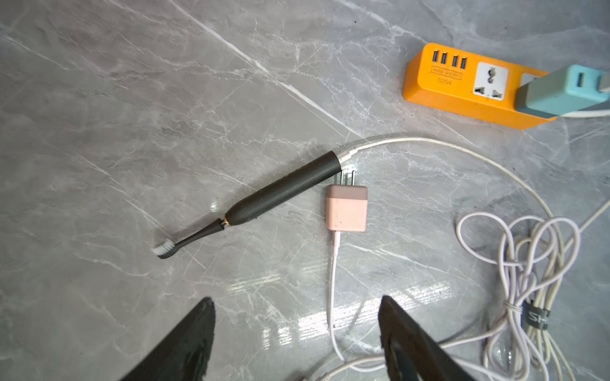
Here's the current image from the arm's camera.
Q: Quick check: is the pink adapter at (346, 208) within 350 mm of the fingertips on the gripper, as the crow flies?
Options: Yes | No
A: Yes
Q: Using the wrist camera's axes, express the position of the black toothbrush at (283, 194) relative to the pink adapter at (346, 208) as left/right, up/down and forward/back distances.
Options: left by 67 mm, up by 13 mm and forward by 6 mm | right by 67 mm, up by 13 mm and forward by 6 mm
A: left by 67 mm, up by 13 mm and forward by 6 mm
